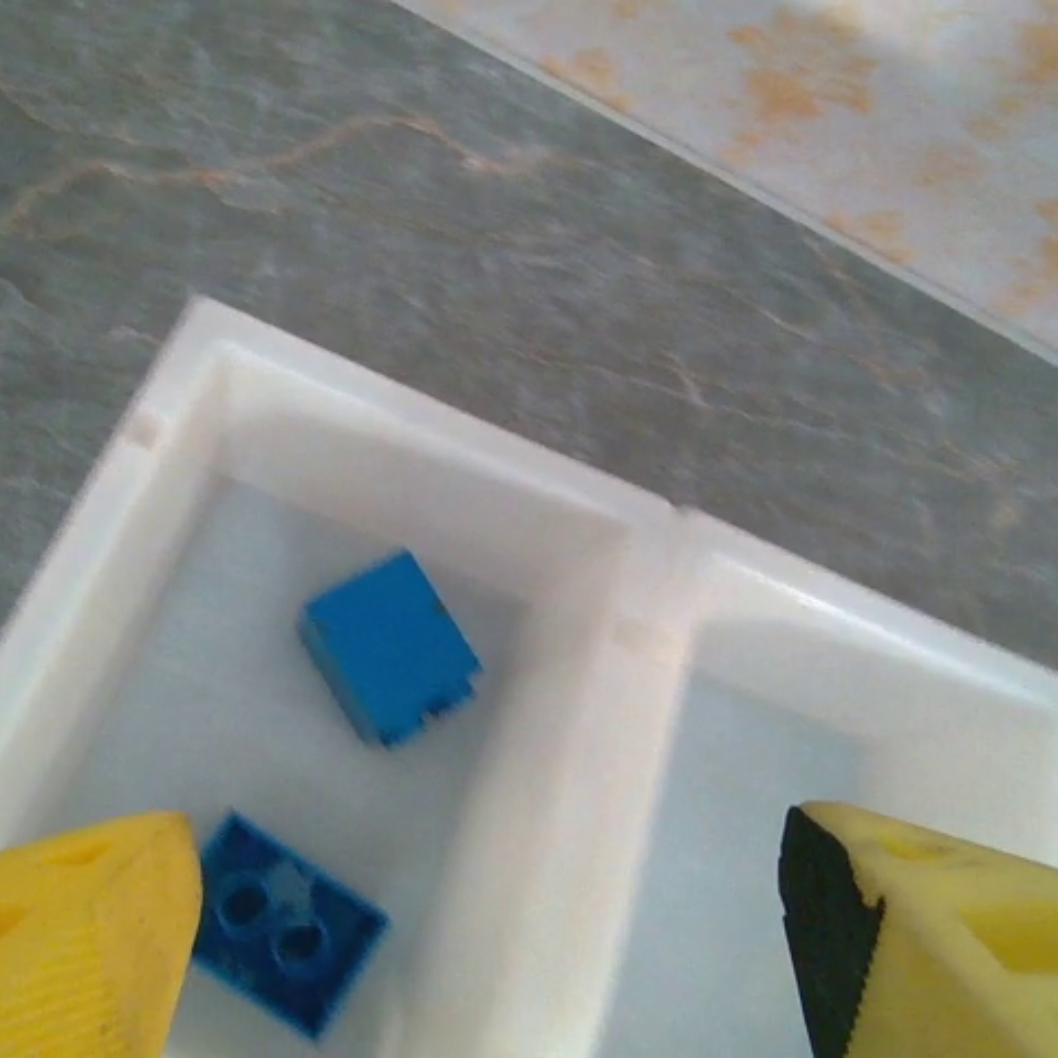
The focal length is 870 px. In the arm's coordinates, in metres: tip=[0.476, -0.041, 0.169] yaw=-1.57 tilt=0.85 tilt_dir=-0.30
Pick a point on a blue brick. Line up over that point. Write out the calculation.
Blue brick: pixel (289, 937)
Spot straight below the gripper: (312, 849)
Error right in the picture ≈ -0.006 m
Error up in the picture ≈ -0.020 m
Picture right, in the arm's axes = (cos(yaw), sin(yaw)) = (cos(-1.57), sin(-1.57)) = (0.001, -1.000)
Picture up, in the arm's axes = (-sin(yaw), cos(yaw)) = (1.000, 0.001)
Move = error right × picture right + error up × picture up = -0.006 × (0.001, -1.000) + (-0.020) × (1.000, 0.001) = (-0.020, 0.006) m
Target = tip + move = (0.476, -0.041) + (-0.020, 0.006) = (0.456, -0.035) m
Length of the move = √((-0.020)² + 0.006²) = 0.021 m
Lined up to begin with (within 0.02 m)? 0.021 ≥ 0.02, so no
